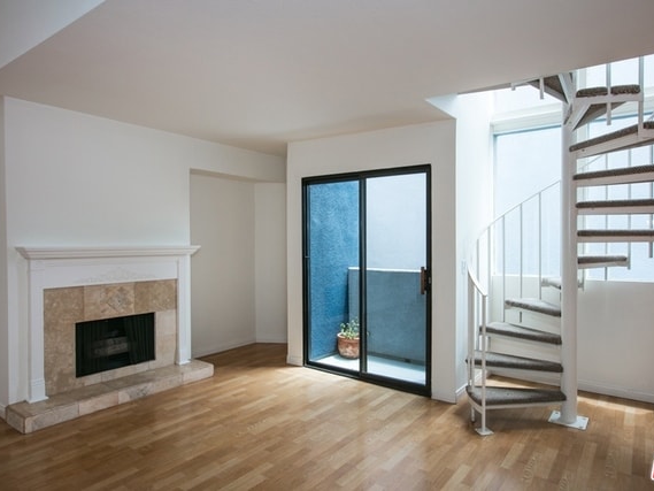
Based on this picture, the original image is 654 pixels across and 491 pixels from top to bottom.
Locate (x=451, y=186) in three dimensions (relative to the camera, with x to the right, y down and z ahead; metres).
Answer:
(1.06, -0.50, 3.63)

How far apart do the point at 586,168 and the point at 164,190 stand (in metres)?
4.03

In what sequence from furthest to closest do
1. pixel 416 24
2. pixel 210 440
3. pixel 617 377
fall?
pixel 617 377 > pixel 210 440 > pixel 416 24

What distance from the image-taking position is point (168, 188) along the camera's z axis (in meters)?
4.31

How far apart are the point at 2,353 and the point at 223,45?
2.90 meters

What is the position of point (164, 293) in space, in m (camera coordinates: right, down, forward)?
(-1.59, 0.48, 4.28)

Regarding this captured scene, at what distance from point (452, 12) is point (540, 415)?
9.89ft

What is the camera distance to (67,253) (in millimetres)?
3508

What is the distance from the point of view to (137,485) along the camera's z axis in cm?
243

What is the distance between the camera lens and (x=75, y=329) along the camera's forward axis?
366 centimetres

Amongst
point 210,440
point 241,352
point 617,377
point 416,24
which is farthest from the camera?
point 241,352

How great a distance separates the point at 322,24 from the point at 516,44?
1.03 metres

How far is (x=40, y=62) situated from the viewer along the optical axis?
8.56 ft

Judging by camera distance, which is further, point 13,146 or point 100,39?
point 13,146

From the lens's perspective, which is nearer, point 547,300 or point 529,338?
point 529,338

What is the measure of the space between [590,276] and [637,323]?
0.53 meters

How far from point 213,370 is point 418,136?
305 centimetres

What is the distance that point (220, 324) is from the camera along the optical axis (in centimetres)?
541

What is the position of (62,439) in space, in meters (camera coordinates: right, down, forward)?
(-1.80, 1.33, 3.00)

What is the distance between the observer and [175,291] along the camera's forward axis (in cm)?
437

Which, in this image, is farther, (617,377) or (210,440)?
(617,377)

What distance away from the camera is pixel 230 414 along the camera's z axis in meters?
3.41

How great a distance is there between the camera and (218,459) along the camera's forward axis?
2716 millimetres
